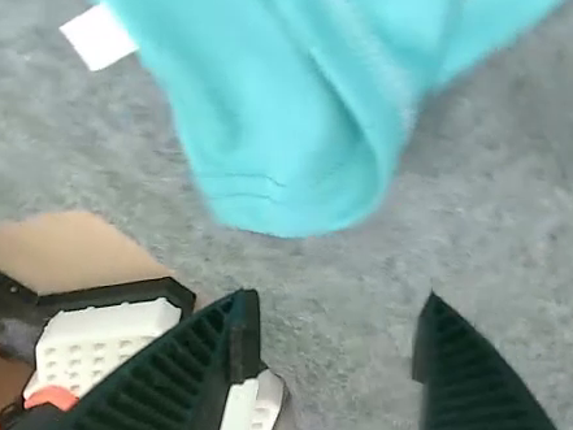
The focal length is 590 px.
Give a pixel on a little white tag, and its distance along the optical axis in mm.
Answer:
(100,35), 168 mm

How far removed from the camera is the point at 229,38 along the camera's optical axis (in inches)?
6.22

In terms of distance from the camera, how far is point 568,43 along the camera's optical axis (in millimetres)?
158

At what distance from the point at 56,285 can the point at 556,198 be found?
0.614ft

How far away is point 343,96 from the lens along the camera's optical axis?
0.156m

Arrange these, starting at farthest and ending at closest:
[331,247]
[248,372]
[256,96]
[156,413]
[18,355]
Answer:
[18,355] → [331,247] → [256,96] → [248,372] → [156,413]

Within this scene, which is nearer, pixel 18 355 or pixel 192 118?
pixel 192 118

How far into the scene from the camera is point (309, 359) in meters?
0.241

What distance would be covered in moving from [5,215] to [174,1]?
0.345 ft

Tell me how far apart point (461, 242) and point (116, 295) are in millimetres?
134

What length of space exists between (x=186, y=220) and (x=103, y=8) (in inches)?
2.94

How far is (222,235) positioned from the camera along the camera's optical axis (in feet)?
0.683

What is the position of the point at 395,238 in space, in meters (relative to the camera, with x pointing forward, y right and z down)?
(0.203, 0.037, 0.008)

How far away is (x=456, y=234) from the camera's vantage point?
19.9cm

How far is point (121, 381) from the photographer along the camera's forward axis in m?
0.100

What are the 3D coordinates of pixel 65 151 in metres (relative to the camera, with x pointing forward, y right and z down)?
(0.192, -0.072, -0.021)

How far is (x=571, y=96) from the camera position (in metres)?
0.167

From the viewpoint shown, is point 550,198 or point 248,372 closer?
point 248,372
